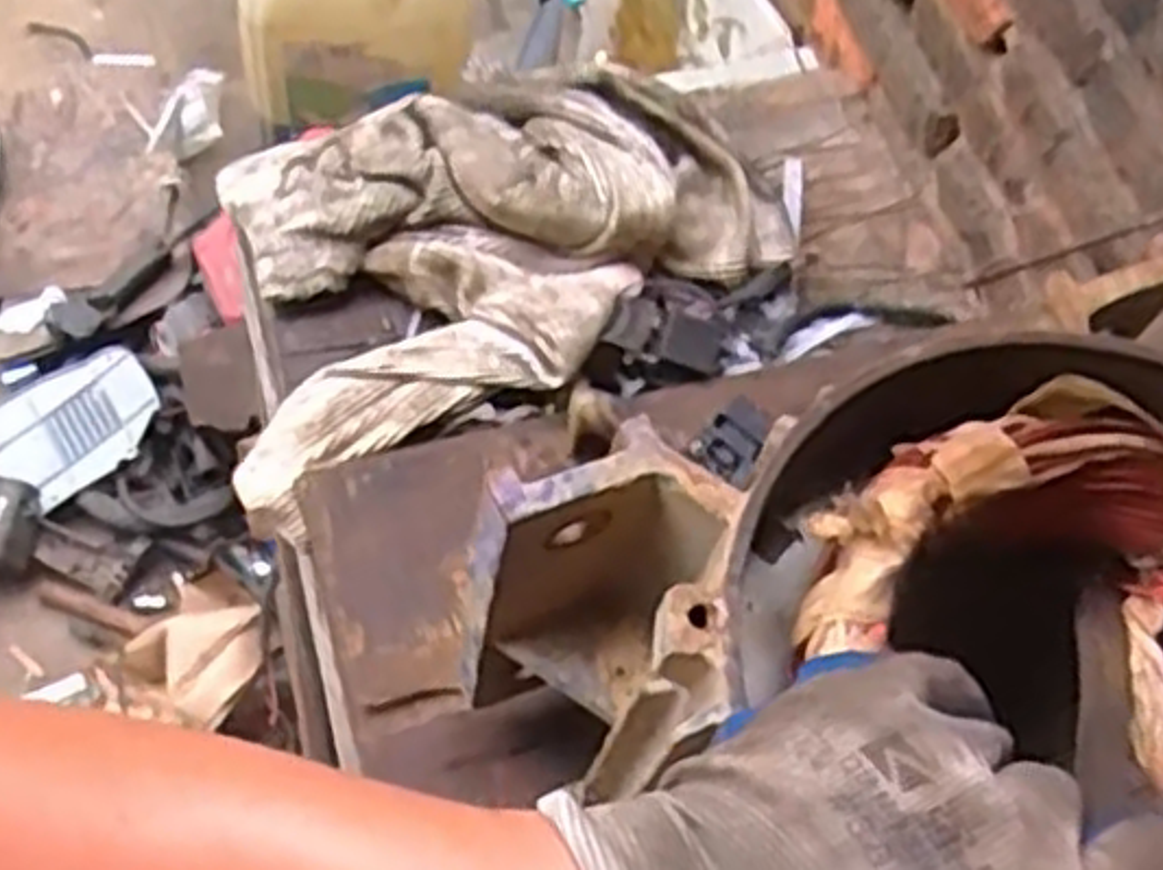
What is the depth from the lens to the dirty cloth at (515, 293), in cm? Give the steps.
Edge pixels: (233, 487), (772, 187)
Physical size across the view: about 32.8 cm
Size in pixels = sqrt((772 - 233)^2 + (487 - 187)^2) = 617 px
Focal length: about 1300 px
Depth = focal length * physical size / size in pixels = 1300 * 32.8 / 617 = 69.1 cm
